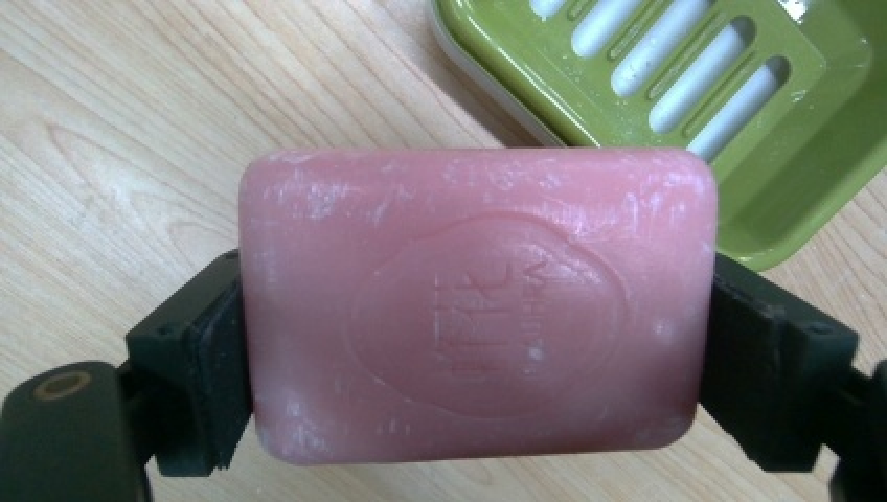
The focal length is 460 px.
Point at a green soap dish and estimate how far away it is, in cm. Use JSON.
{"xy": [743, 80], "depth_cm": 14.5}
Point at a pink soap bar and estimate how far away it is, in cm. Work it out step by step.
Location: (478, 281)
Edges: (246, 307), (708, 303)
Size in pixels = √((708 - 246)² + (307 - 303)²) = 462 px
Real size ≈ 7.2 cm
Depth = focal length · real size / size in pixels = 460 · 7.2 / 462 = 7.2 cm
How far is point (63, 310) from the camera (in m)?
0.159
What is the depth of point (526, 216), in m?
0.064
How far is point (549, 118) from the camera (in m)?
0.118
